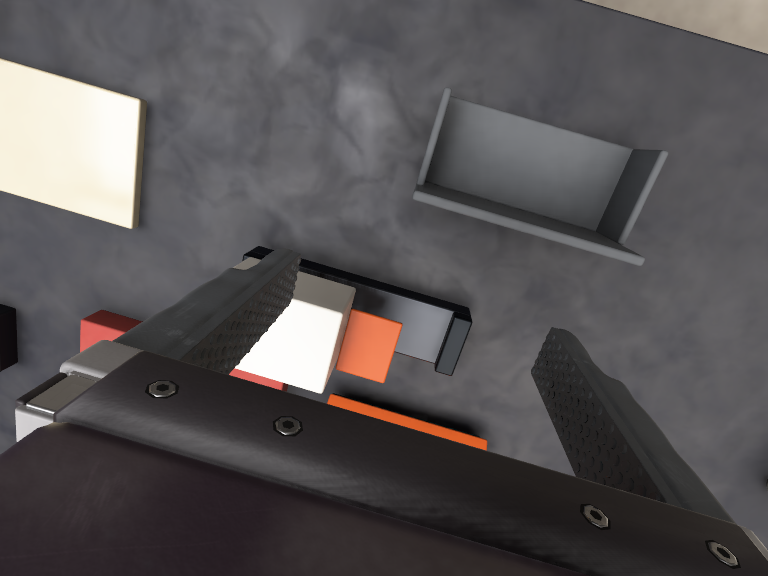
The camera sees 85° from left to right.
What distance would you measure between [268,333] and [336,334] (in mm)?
43

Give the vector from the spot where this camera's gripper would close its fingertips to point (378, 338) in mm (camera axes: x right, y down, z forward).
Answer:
(-19, 23, 98)

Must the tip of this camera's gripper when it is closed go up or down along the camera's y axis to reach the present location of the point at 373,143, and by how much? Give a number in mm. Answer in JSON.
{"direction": "up", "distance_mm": 117}

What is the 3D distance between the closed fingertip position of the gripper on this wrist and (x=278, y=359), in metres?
0.122

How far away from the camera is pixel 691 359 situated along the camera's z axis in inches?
13.28

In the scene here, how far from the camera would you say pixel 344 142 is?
31.1 centimetres

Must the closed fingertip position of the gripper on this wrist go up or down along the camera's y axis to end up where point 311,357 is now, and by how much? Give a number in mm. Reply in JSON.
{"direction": "down", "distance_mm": 32}

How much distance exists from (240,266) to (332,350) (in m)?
0.084

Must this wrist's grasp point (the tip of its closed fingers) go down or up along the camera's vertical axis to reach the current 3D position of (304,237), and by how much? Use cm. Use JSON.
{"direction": "up", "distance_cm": 5.2}

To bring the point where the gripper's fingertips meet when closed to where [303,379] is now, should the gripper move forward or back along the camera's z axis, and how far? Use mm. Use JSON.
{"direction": "forward", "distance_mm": 87}

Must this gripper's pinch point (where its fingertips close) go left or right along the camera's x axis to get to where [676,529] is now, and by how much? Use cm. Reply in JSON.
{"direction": "right", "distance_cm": 3.3}

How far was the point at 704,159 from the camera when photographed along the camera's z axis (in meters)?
0.290

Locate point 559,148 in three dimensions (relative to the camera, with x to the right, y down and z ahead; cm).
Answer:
(12.2, -9.7, 29.2)

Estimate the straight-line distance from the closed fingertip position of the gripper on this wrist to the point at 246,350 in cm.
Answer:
7.6

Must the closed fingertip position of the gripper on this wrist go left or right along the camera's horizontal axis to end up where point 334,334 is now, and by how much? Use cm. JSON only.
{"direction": "left", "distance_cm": 4.5}

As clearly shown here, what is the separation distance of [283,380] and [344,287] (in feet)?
0.243

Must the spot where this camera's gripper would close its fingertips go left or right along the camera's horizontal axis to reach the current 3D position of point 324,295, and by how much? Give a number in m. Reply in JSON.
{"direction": "left", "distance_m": 0.053}

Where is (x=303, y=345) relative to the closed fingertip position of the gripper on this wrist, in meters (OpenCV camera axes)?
(-0.065, 0.025, 0.079)

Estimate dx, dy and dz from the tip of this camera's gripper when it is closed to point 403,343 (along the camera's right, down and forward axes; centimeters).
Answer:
(0.1, 3.3, 15.4)

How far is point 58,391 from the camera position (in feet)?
0.243
